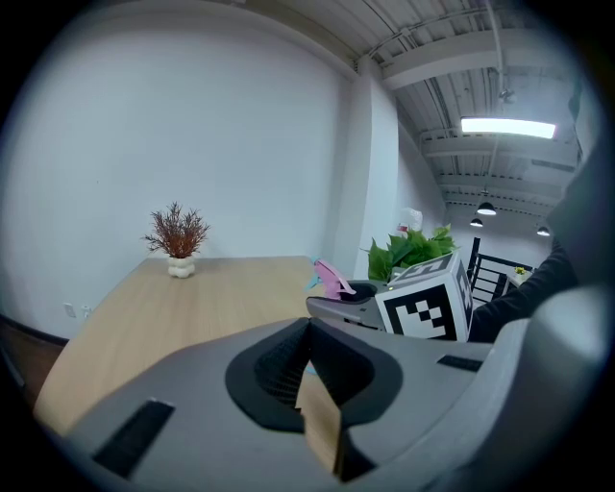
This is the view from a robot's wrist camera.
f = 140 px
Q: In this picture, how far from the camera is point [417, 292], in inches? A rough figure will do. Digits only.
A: 3
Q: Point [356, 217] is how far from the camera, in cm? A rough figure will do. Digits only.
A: 121
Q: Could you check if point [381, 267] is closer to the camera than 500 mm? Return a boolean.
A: True
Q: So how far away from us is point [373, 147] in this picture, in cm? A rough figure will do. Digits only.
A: 110
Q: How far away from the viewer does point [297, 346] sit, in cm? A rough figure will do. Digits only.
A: 8
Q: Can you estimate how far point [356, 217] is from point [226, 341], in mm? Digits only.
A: 1268
